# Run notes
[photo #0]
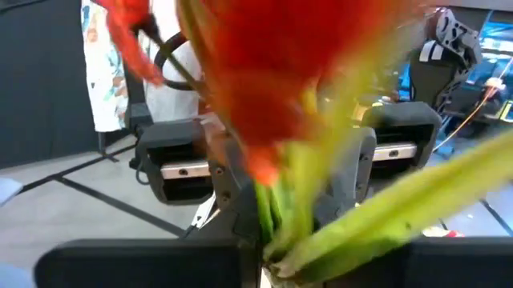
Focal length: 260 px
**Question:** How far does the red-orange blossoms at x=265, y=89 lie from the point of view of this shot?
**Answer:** 7.3 centimetres

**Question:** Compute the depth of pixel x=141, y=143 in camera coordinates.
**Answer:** 15.9 centimetres

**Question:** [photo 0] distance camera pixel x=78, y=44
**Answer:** 196.8 centimetres

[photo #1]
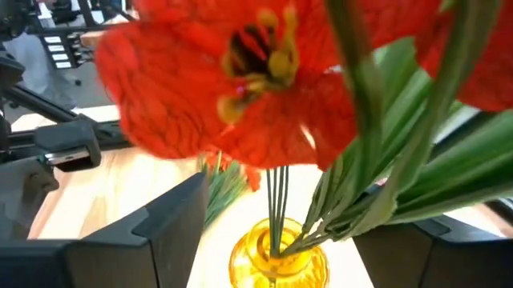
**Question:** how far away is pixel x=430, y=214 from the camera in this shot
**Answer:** 6.6 centimetres

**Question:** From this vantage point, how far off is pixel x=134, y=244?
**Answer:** 5.5 centimetres

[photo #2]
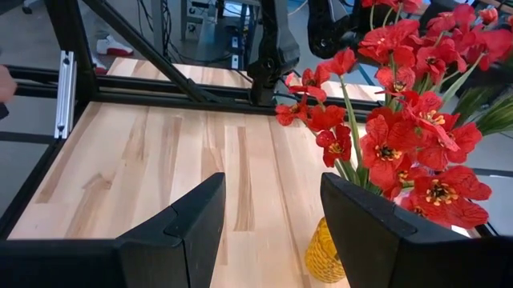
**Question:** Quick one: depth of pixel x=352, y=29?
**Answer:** 38.5 centimetres

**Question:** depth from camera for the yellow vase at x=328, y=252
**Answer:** 32.1 centimetres

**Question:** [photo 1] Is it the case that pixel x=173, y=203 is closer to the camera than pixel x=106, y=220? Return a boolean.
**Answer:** true

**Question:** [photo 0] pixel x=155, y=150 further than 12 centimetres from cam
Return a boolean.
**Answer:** true

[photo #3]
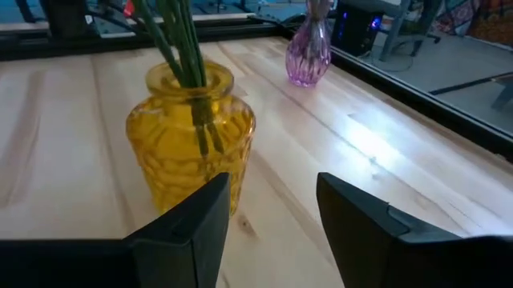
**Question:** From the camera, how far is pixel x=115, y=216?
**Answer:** 17.7 centimetres

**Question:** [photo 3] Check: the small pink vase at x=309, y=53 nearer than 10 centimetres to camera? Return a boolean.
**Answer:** false

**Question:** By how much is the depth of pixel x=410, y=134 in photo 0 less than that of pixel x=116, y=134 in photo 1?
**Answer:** 26.7 centimetres

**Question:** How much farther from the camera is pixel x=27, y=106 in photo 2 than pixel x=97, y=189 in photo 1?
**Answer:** 11.1 centimetres

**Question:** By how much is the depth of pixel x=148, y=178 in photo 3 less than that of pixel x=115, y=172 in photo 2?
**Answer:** 26.5 centimetres

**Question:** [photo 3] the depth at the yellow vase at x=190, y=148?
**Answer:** 12.9 centimetres

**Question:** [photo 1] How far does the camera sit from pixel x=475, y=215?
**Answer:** 30.8 centimetres

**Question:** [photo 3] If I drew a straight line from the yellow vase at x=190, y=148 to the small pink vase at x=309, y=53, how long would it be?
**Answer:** 25.0 centimetres

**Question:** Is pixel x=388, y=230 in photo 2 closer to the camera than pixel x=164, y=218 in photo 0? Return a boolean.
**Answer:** true

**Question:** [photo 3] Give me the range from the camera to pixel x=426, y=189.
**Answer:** 22.4 centimetres

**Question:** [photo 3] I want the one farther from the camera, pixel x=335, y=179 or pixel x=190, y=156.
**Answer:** pixel x=190, y=156

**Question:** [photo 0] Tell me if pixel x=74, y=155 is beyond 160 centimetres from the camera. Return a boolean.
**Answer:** true

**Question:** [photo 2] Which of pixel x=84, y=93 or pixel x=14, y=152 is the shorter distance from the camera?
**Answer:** pixel x=14, y=152

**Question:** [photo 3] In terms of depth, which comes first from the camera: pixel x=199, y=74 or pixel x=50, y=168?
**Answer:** pixel x=199, y=74

